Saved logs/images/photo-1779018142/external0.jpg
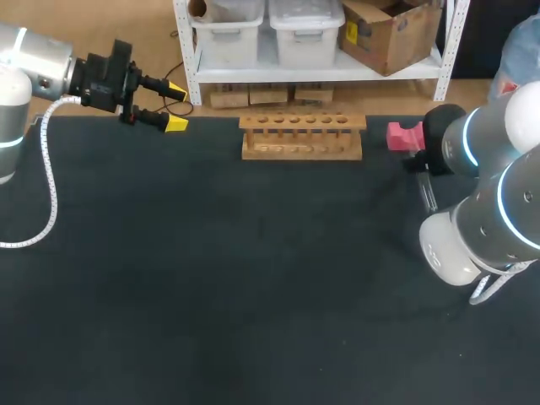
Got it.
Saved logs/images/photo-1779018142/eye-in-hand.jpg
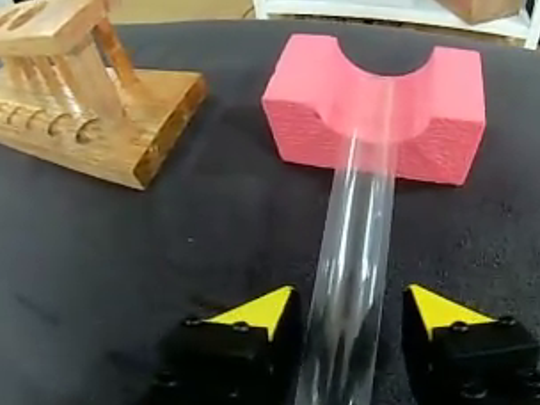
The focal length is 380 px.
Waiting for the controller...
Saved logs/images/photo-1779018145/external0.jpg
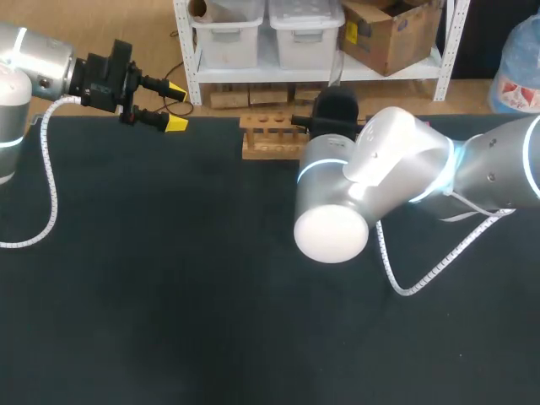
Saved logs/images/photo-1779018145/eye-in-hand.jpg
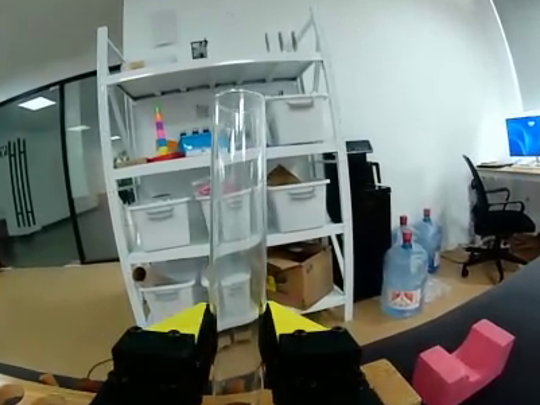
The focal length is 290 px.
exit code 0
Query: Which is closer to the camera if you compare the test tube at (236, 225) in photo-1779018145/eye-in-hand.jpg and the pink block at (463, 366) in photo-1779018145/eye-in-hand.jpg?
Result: test tube
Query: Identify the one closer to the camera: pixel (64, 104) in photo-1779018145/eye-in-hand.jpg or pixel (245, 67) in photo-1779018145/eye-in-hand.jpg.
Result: pixel (245, 67) in photo-1779018145/eye-in-hand.jpg
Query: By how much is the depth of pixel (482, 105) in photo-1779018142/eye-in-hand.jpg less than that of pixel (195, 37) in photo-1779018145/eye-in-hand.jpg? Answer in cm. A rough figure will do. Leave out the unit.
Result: 151
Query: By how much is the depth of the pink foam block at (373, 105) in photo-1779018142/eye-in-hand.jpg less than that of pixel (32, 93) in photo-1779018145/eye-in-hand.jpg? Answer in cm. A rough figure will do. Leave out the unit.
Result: 226
